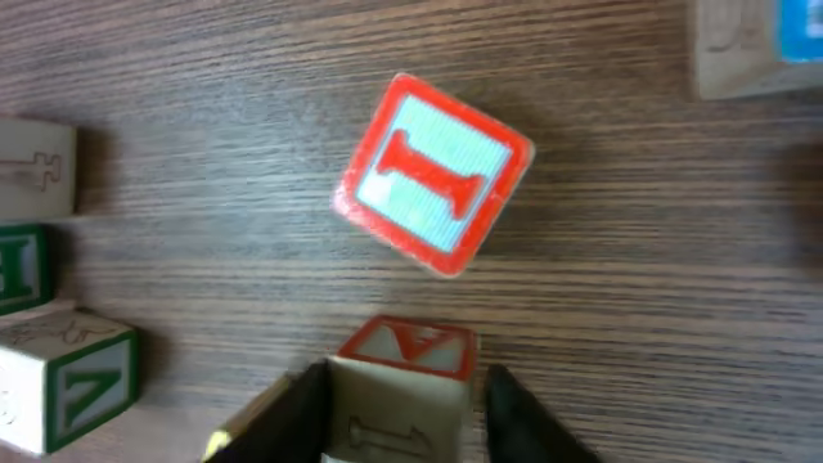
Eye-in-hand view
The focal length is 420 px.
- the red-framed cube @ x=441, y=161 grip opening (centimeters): 3.0
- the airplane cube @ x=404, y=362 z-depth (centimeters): 8.5
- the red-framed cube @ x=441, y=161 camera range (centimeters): 7.8
